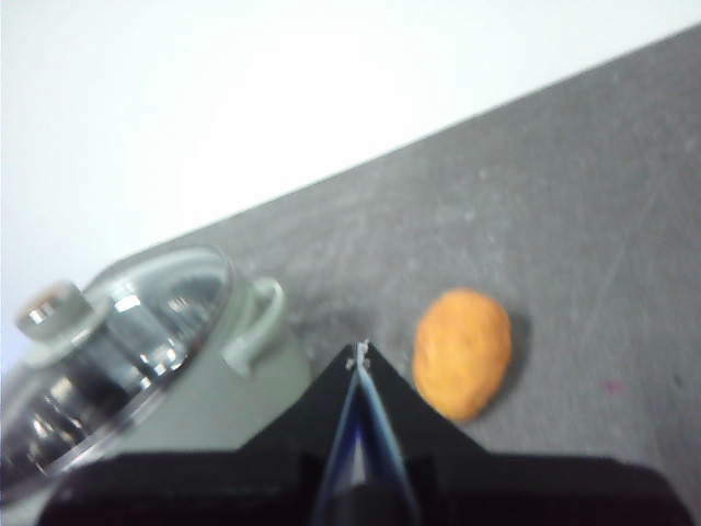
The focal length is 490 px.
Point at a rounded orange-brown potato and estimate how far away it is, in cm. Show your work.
Position in the image: (463, 331)
Edge pixels: (417, 334), (503, 373)
Apparent size = √((503 − 417)² + (373 − 334)²) = 94 px
Physical size ≈ 6.2 cm
Depth = focal length × physical size / apparent size = 490 × 6.2 / 94 = 32.3 cm
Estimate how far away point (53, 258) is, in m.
1.061
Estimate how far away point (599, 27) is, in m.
0.648
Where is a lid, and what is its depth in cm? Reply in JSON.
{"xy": [59, 382], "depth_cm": 42.7}
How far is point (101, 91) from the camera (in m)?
0.810
